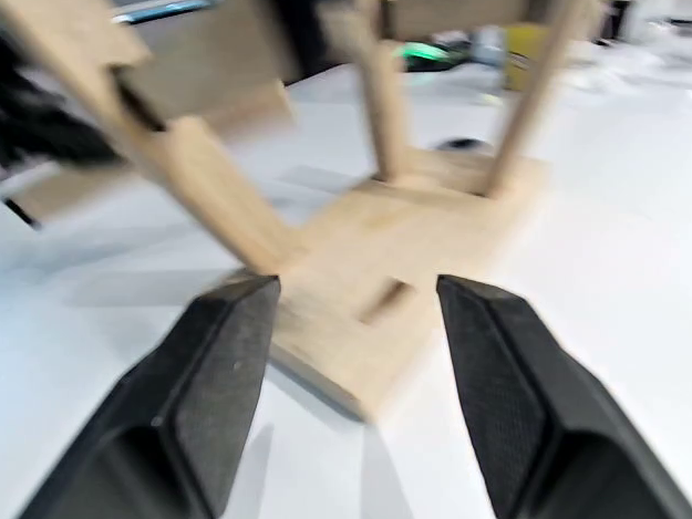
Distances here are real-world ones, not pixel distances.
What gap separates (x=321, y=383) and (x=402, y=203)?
0.510 feet

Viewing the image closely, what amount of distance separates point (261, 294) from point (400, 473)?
0.10 metres

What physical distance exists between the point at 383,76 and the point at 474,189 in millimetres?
104

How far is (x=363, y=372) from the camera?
149 millimetres

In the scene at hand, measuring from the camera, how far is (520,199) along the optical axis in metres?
0.26

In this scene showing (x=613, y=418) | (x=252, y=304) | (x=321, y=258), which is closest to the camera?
(x=613, y=418)

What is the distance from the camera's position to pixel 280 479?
139mm

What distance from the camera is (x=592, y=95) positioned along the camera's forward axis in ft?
1.36

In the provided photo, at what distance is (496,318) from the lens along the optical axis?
6.6 cm

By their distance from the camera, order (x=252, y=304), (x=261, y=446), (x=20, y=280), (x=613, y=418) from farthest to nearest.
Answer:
(x=20, y=280)
(x=261, y=446)
(x=252, y=304)
(x=613, y=418)

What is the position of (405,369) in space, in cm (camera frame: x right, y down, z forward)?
(2.8, 5.1, 15.4)

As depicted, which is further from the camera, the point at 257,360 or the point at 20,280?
the point at 20,280

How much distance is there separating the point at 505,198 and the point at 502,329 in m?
0.21

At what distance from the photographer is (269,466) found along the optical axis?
0.14 m

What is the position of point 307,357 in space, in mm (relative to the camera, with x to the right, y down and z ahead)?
(-19, 47, 159)

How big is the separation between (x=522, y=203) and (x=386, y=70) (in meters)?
0.14

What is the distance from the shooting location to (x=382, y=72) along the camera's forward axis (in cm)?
23.5

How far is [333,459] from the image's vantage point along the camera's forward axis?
14.0 centimetres

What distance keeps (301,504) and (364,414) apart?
0.138 feet

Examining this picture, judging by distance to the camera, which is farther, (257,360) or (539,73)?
(539,73)

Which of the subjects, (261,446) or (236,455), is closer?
(236,455)

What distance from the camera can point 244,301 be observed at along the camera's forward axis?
0.249 ft

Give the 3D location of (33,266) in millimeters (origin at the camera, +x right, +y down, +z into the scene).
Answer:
(-320, 7, 344)
